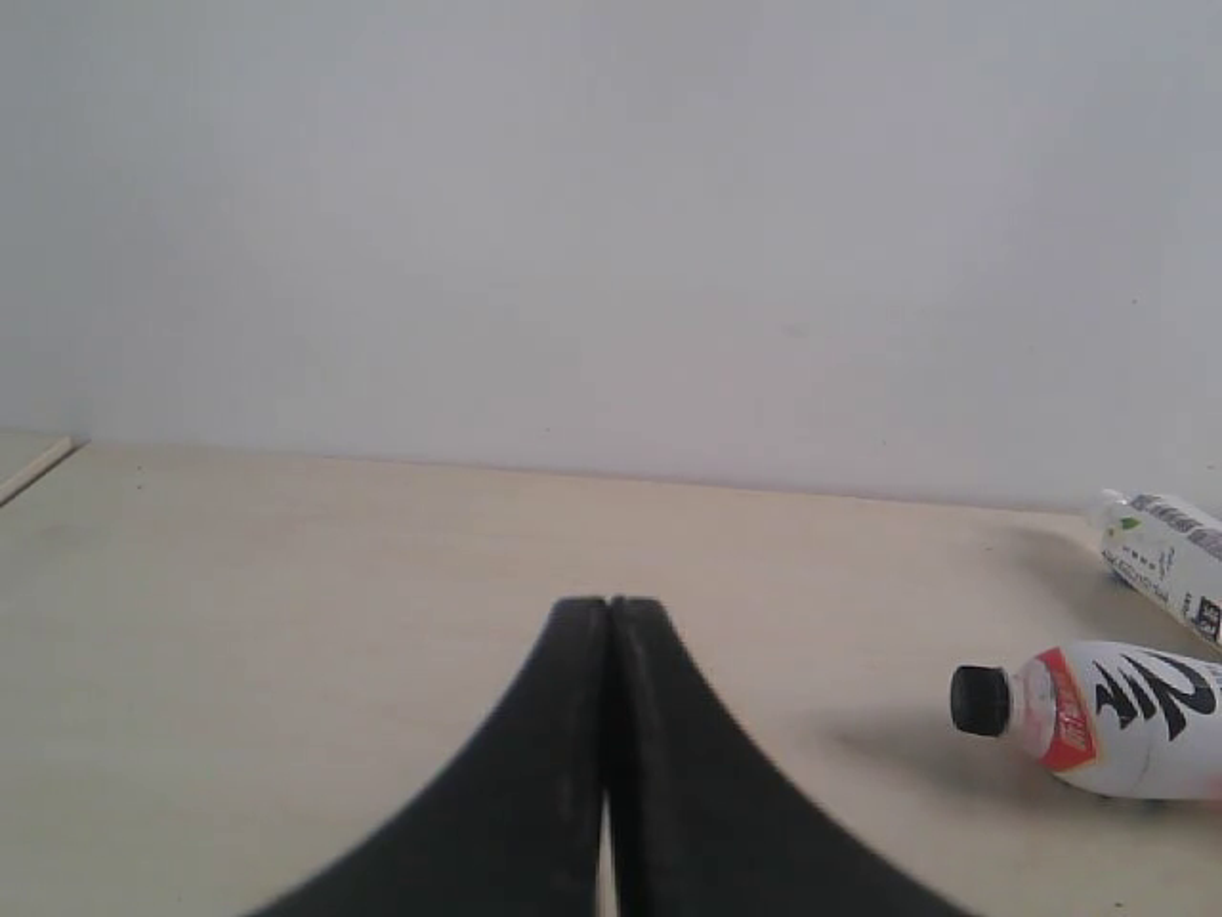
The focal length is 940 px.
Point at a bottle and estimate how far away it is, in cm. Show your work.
Position in the image: (1117, 717)
Edge pixels: (1086, 642), (1086, 788)
Span in pixels = 788 - 642 = 146 px
Actual span: about 6.1 cm
Depth = focal length * actual span / span in pixels = 940 * 6.1 / 146 = 39.3 cm
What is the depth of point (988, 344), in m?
0.671
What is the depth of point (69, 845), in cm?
37.4
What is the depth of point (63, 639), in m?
0.496
